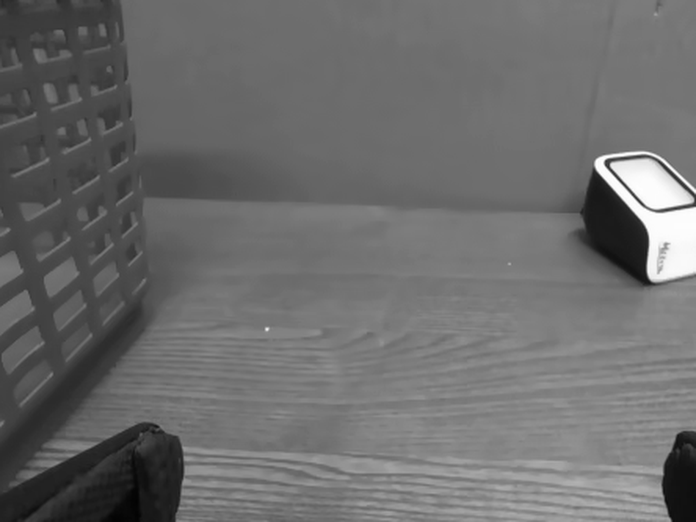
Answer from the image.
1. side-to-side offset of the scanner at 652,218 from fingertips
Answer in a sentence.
The side offset from the fingertips to the scanner at 652,218 works out to 0.210 m to the right.
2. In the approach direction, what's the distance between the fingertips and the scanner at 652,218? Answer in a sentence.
The fingertips would come level with the scanner at 652,218 after a forward move of 0.360 m.
